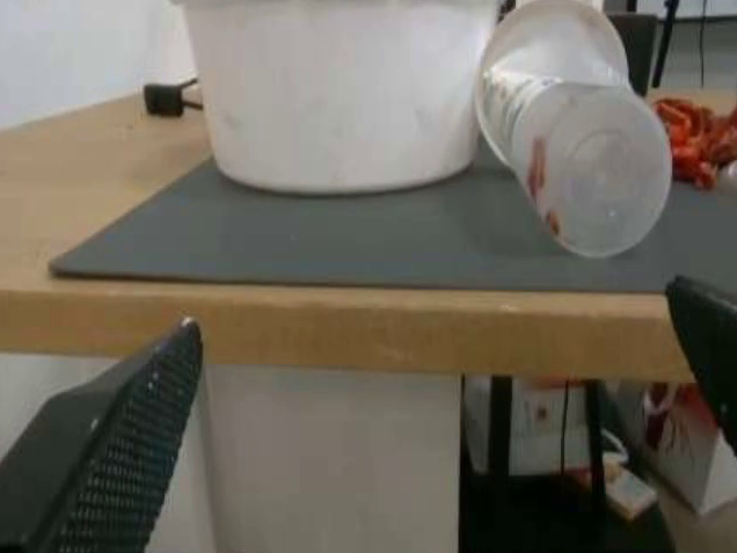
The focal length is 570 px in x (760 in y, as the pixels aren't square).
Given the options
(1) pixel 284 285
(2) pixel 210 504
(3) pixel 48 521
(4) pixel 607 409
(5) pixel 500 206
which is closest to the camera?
(3) pixel 48 521

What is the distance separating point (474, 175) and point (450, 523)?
0.754 metres

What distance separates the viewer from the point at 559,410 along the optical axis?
111.4 cm

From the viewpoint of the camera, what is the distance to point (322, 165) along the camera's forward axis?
1.053ft

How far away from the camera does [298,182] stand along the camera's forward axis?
1.074 feet

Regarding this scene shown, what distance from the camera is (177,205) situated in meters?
0.332

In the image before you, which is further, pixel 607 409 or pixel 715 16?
pixel 715 16

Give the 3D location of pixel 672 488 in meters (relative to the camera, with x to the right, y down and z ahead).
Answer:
(0.718, 0.375, 1.307)

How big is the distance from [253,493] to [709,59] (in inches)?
102.50

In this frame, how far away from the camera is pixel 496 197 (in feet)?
1.053

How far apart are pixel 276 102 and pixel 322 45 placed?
1.46 inches

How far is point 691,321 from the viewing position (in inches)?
4.16

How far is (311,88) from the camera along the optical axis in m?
0.305

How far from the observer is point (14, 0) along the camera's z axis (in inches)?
33.73

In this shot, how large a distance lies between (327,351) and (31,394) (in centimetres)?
101.8

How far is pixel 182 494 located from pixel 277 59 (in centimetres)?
89.3

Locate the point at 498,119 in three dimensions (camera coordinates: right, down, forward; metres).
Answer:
(0.064, -0.058, 0.275)

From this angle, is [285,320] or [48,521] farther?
[285,320]

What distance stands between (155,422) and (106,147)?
1.473 feet

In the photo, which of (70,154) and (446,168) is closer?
(446,168)

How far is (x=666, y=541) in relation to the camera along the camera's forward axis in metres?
1.069

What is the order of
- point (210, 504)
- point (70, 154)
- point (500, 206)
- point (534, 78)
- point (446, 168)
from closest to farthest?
point (534, 78), point (500, 206), point (446, 168), point (70, 154), point (210, 504)

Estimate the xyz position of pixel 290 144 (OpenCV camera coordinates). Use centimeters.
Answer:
(-4.4, -5.6, 32.1)
